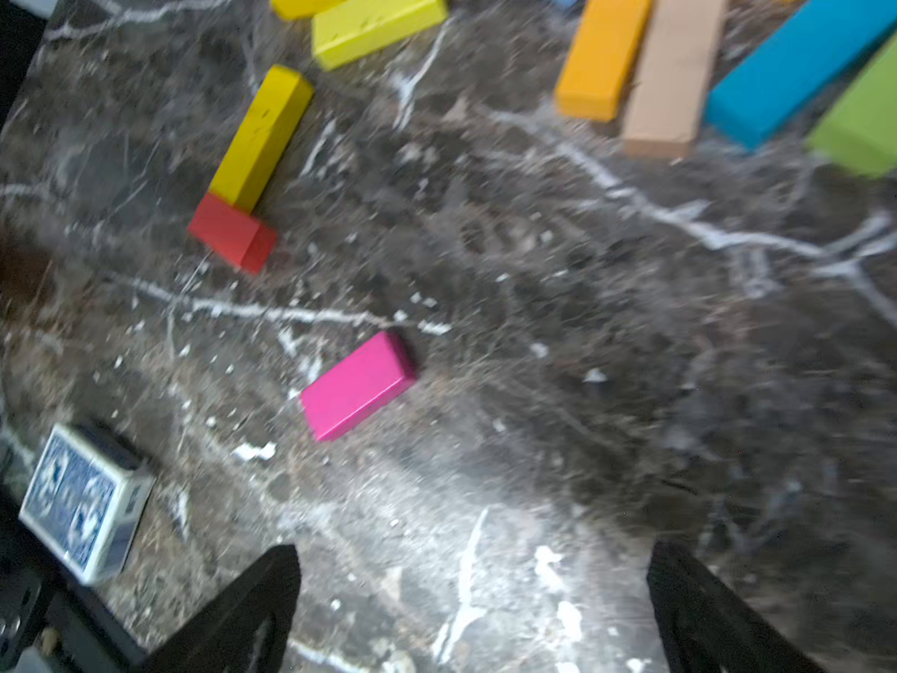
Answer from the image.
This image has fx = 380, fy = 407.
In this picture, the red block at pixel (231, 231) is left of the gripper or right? With the gripper as reference, the red block at pixel (231, 231) sits to the left.
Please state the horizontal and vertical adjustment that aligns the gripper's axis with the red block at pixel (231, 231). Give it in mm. To line the gripper up with the red block at pixel (231, 231) in its own frame, it should move 155 millimetres left and 40 millimetres up.
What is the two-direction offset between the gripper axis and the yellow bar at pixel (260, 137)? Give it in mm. The sideways and vertical offset from the gripper's axis to the yellow bar at pixel (260, 137) is 139 millimetres left and 91 millimetres up.
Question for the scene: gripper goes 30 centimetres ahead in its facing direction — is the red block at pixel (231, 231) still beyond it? No.
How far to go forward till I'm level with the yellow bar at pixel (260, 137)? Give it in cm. The forward distance from the fingertips along the gripper's axis to the yellow bar at pixel (260, 137) is 21.7 centimetres.
